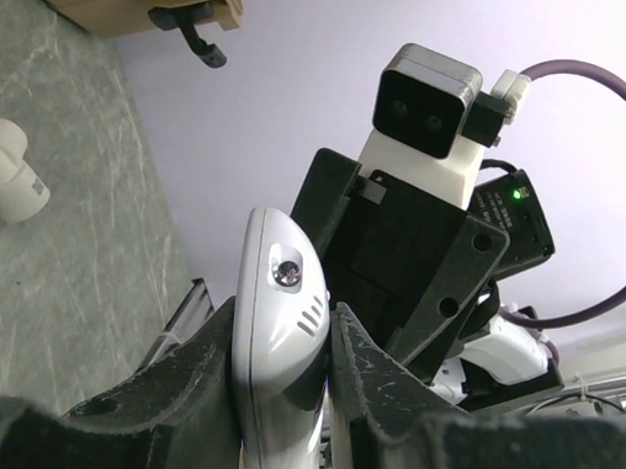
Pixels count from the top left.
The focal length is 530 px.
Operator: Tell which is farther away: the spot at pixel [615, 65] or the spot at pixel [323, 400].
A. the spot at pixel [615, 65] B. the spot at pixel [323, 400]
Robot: A
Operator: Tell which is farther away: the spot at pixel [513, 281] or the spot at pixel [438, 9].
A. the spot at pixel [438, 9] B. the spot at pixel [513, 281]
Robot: B
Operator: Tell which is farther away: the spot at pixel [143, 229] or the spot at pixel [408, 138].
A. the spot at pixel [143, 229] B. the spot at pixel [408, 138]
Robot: A
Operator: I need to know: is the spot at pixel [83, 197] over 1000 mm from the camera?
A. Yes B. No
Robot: B
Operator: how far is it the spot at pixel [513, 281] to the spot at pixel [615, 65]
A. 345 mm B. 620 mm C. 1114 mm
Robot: A
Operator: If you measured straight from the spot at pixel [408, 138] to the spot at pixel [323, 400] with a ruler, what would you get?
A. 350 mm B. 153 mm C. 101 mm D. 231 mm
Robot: B
